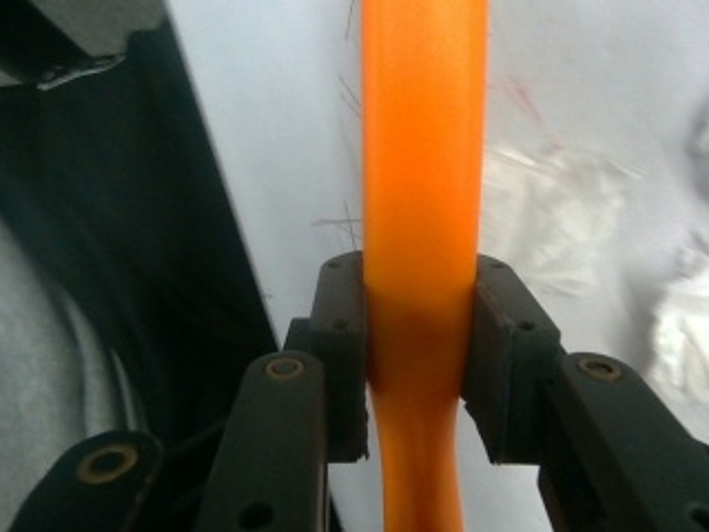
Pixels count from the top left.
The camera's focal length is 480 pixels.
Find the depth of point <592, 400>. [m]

Looks like 0.063 m.

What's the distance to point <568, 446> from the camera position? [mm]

About 67 mm.

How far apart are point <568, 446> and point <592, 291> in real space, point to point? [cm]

9.3 cm or so.

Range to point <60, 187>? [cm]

That's 28.1 cm.

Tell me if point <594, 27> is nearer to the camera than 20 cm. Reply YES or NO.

YES

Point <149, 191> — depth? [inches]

It's 10.8 in away.

